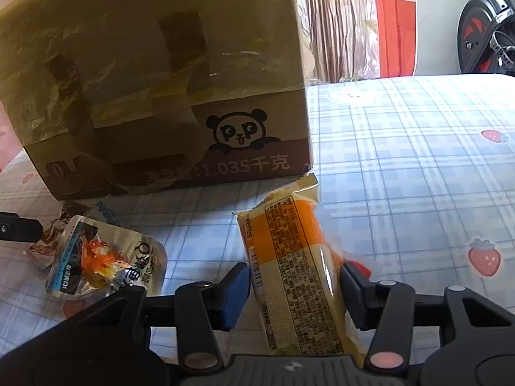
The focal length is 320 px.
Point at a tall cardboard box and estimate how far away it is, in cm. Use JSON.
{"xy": [147, 79], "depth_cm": 20.6}
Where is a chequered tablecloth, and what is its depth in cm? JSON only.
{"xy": [465, 163], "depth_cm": 25.3}
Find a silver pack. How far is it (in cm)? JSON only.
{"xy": [105, 261], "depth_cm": 19.1}
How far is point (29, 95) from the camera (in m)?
0.206
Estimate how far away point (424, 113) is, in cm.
32.5
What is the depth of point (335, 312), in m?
0.109
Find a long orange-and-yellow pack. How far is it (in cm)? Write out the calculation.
Pixel: (296, 270)
Opposite edges: (254, 285), (341, 264)
Size in the image = √((341 − 254)² + (285 − 264)²) = 89 px
Physical size ≈ 3.6 cm
Distance = focal length × physical size ÷ size in the image = 320 × 3.6 ÷ 89 = 12.9 cm
